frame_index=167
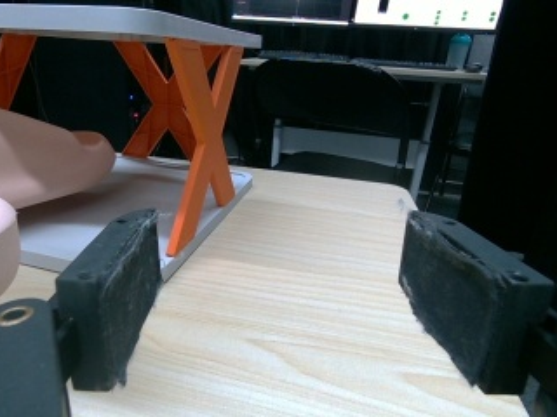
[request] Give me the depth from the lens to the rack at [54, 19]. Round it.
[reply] 8 inches
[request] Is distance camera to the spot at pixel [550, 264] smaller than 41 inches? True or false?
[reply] False
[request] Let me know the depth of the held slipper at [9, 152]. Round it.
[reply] 11 inches
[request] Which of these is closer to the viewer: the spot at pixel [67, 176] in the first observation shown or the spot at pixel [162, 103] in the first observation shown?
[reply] The spot at pixel [67, 176] in the first observation shown
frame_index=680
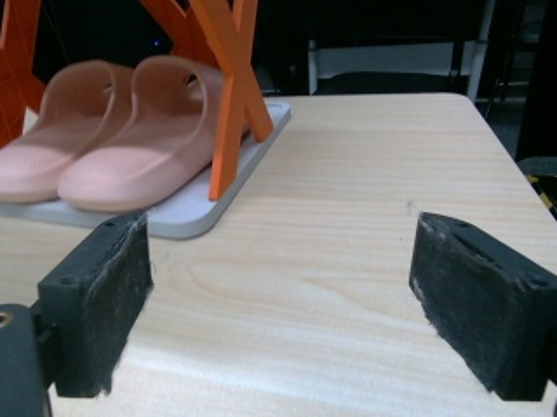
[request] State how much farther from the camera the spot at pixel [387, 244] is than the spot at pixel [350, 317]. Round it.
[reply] 2 inches
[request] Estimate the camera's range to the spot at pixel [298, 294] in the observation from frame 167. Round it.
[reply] 11 inches
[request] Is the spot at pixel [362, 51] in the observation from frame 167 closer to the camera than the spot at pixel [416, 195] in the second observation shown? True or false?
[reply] False
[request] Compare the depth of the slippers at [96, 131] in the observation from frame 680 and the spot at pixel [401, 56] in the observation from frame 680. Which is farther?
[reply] The spot at pixel [401, 56] in the observation from frame 680
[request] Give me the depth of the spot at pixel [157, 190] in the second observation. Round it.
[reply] 10 inches
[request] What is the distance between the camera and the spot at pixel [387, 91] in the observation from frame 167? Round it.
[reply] 37 inches
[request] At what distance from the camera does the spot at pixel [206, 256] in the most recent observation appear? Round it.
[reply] 9 inches
